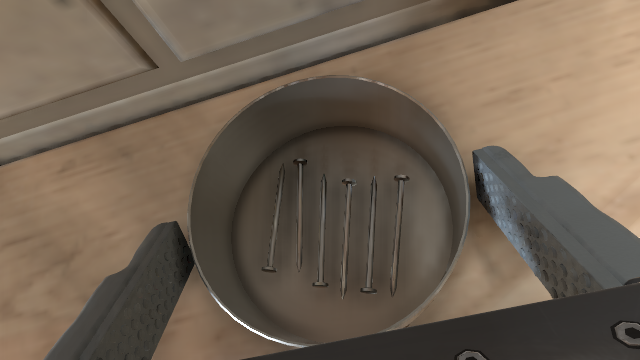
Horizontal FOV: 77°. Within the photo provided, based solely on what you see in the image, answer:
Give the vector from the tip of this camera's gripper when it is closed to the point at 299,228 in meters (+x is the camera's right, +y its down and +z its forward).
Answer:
(-0.011, 0.010, 0.021)

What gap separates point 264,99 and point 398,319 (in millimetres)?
102

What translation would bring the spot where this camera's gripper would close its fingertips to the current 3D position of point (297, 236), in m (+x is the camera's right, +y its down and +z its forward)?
(-0.011, 0.013, 0.020)

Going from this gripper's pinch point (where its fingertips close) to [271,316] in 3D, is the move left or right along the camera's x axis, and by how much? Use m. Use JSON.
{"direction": "left", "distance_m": 0.022}

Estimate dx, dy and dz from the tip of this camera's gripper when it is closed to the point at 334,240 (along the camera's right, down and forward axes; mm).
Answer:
(4, 15, 23)

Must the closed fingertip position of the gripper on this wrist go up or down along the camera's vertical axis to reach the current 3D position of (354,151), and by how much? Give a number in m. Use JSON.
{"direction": "up", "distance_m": 0.024}

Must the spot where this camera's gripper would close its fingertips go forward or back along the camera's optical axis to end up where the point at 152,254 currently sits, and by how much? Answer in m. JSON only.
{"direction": "back", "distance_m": 0.018}

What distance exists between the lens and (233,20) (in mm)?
180

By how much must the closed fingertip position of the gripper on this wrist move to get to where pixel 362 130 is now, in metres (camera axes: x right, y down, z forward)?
(0.018, -0.034, 0.040)

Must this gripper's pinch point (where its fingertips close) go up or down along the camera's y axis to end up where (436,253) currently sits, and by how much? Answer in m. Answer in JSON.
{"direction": "down", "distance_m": 0.019}

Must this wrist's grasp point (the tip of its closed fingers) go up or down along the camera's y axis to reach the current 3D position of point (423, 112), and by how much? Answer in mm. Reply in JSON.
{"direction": "up", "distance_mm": 36}

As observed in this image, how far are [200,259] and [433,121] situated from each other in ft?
0.319

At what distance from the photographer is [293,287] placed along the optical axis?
0.171 metres

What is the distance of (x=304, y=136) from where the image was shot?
7.74 inches

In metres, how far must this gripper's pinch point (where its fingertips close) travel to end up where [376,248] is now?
0.033

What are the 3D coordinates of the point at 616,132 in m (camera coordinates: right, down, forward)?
(0.125, -0.020, 0.170)

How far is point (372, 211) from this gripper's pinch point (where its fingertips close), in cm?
2.7

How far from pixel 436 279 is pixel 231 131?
0.102m

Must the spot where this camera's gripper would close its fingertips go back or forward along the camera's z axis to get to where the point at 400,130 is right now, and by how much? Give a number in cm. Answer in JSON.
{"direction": "forward", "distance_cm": 2.5}

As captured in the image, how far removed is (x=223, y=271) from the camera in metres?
0.162
